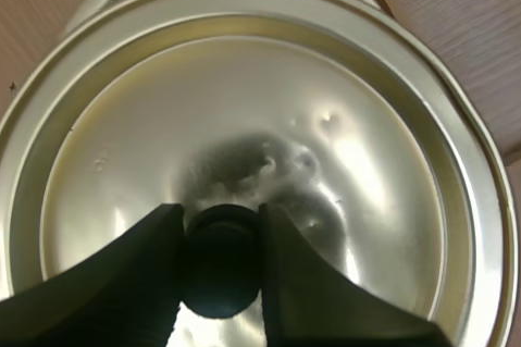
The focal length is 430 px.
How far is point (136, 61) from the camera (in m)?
0.137
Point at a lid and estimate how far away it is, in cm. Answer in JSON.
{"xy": [245, 89], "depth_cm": 13.5}
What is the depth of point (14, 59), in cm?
25.2
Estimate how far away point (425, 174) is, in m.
0.132
